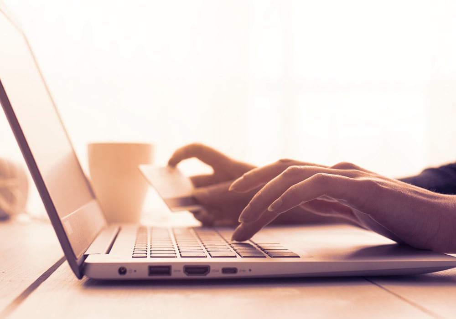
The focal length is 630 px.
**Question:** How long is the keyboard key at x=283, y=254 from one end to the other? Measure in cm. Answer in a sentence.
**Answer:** The actual length of the keyboard key at x=283, y=254 is close to 1.9 cm.

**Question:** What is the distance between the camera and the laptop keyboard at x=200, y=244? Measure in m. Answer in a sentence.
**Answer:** In camera coordinates, the laptop keyboard at x=200, y=244 has a depth of 0.426 m.

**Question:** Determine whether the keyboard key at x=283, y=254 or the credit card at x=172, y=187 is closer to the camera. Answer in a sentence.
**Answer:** Of the keyboard key at x=283, y=254 and the credit card at x=172, y=187, the shallower in depth is the keyboard key.

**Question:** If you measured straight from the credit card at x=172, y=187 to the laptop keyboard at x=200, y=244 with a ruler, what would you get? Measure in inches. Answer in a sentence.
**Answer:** Measured point to point, the credit card at x=172, y=187 and the laptop keyboard at x=200, y=244 are 6.3 in apart.

